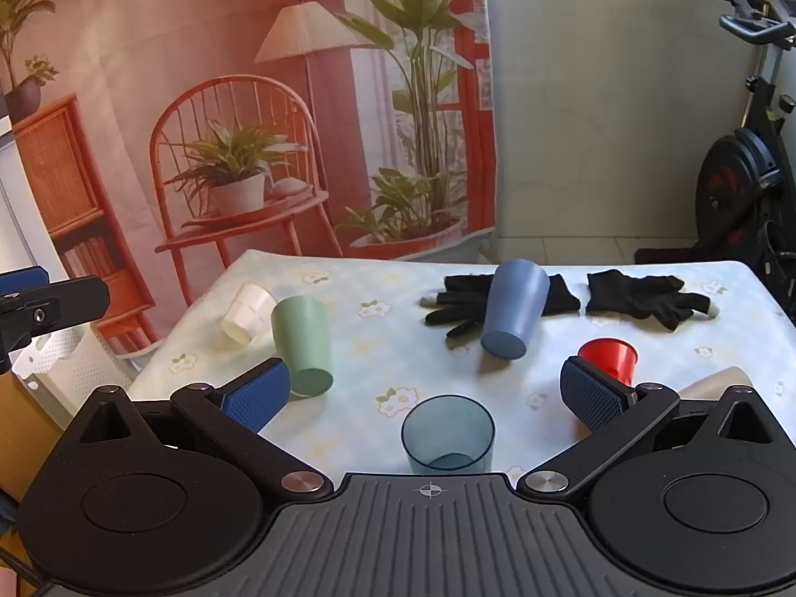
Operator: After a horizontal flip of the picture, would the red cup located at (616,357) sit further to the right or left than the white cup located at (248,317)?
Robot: left
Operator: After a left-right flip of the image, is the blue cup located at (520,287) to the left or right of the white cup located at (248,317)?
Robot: left
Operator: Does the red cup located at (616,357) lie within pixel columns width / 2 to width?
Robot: yes
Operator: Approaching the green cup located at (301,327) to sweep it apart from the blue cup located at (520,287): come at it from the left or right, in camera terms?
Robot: right
